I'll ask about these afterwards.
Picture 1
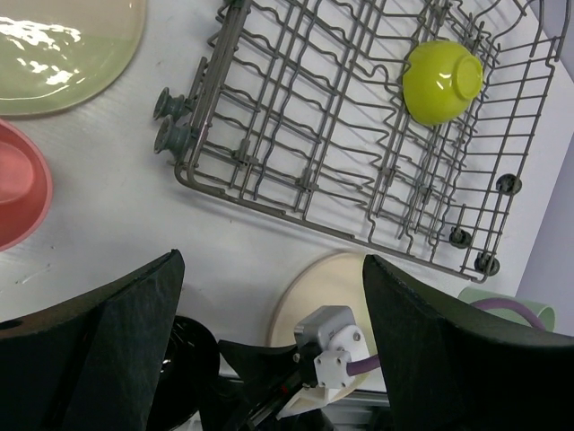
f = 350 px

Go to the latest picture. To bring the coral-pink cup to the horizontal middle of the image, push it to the right.
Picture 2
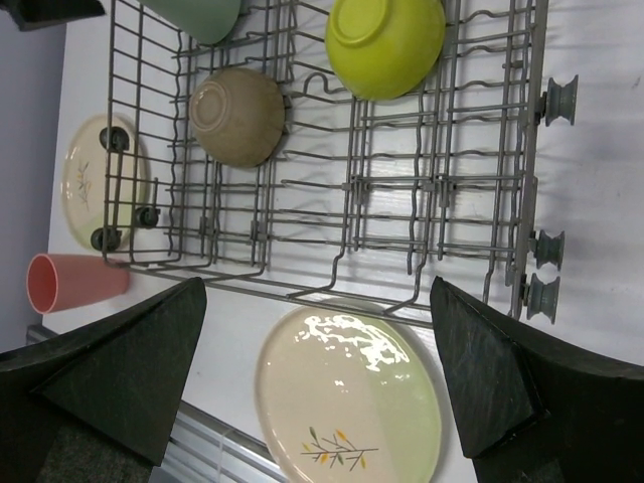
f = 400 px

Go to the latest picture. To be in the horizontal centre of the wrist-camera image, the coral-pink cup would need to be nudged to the right.
